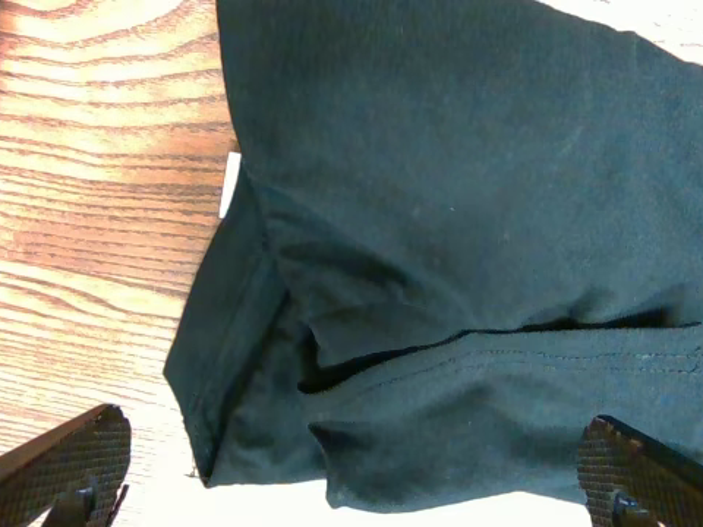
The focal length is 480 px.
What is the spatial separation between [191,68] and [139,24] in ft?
0.073

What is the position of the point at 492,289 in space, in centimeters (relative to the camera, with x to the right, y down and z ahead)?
(5.5, 1.0, 18.4)

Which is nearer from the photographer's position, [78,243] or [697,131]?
[697,131]

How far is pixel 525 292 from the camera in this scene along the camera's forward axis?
18.5 cm

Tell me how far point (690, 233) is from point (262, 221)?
166mm

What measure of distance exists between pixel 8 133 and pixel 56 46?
4.0 centimetres

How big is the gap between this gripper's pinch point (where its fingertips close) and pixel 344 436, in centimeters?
11.6

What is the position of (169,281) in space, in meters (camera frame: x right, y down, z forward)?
(-0.076, 0.008, 0.200)

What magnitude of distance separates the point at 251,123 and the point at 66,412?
6.49 inches

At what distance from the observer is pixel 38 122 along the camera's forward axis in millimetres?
180

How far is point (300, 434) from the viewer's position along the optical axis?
20.4cm

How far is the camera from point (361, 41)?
155mm

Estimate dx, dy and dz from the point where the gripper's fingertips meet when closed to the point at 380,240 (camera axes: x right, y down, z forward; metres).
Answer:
(0.010, -0.042, 0.081)

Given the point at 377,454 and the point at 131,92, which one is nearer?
the point at 131,92

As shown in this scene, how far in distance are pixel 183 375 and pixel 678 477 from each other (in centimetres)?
18.4

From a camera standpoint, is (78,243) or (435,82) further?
(78,243)

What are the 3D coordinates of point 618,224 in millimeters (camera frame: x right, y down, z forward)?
(104, -15, 182)

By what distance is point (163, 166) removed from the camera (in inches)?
7.24

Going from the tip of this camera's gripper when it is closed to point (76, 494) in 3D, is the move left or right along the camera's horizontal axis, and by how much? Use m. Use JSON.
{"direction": "left", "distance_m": 0.047}

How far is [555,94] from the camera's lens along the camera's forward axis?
0.527ft

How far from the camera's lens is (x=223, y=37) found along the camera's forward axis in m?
0.155

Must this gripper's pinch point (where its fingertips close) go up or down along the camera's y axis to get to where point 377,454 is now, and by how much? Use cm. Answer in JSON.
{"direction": "down", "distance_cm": 4.9}

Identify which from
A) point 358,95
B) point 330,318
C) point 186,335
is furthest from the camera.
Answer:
point 186,335

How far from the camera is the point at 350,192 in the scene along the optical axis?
0.558 feet

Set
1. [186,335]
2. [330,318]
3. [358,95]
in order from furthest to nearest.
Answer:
[186,335] > [330,318] > [358,95]

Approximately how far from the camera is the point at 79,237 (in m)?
0.194

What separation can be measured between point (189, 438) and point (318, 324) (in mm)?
83
